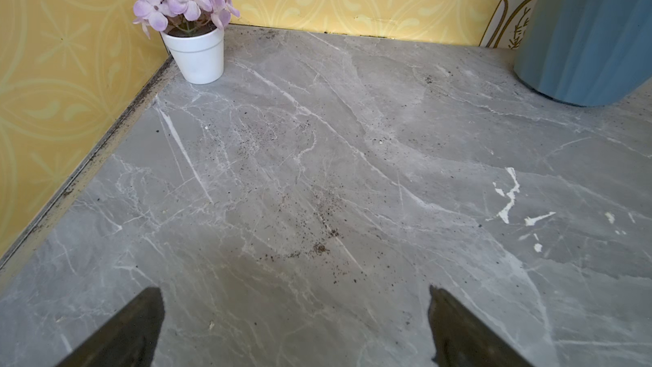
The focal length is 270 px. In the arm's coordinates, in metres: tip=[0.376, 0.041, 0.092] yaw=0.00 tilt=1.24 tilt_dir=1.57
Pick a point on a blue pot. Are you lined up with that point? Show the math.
Blue pot: pixel (599, 41)
Where the gripper would land, going straight down: (289, 354)
Error right in the image ≈ 0.286 m
Error up in the image ≈ 0.209 m
Image right, in the arm's axes = (cos(yaw), sin(yaw)) = (cos(0.00), sin(0.00)) = (1.000, 0.000)
Image up, in the arm's axes = (-sin(yaw), cos(yaw)) = (0.000, 1.000)
Move = error right × image right + error up × image up = 0.286 × (1.000, 0.000) + 0.209 × (0.000, 1.000) = (0.286, 0.209) m
Target = tip + move = (0.376, 0.041) + (0.286, 0.209) = (0.662, 0.250) m
Distance to move = √(0.286² + 0.209²) = 0.354 m
Lined up (within 0.02 m)? 0.354 ≥ 0.02, so no
